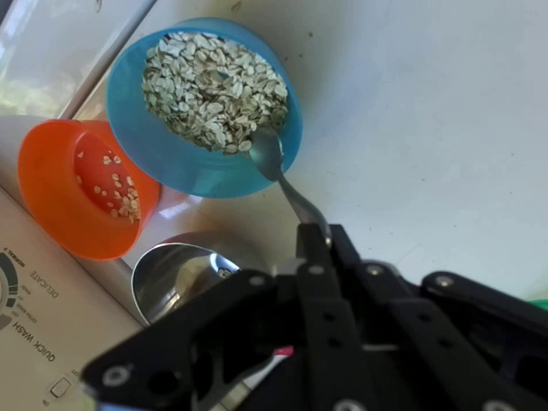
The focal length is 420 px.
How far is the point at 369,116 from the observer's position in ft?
0.932

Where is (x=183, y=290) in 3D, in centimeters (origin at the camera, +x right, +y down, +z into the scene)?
(-7.6, 7.1, 34.6)

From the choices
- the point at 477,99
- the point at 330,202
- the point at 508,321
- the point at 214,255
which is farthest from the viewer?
the point at 214,255

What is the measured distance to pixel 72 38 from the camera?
0.321 meters

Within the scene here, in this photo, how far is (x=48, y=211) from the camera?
14.00 inches

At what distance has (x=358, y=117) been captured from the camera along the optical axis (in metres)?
0.286

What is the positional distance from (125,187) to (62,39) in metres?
0.127

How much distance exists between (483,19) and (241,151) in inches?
6.27

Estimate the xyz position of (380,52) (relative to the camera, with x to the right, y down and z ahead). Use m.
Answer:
(0.065, -0.094, 0.266)

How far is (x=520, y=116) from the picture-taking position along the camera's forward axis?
26.0 cm

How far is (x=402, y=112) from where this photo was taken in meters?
0.278

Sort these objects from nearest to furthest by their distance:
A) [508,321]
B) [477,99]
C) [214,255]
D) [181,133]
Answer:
[508,321], [477,99], [181,133], [214,255]

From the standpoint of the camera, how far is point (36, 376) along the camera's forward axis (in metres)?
0.361

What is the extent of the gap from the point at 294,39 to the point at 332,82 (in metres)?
0.037

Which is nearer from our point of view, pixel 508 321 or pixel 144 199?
pixel 508 321

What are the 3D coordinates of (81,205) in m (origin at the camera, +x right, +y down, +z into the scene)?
(-0.178, 0.000, 0.377)

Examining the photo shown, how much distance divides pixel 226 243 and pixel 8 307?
0.212m

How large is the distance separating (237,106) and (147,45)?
68mm

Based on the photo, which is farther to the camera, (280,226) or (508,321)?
(280,226)

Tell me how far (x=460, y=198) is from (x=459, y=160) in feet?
0.087

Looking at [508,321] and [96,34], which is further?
[96,34]

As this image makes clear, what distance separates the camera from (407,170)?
29.2 cm

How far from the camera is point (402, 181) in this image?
11.67 inches
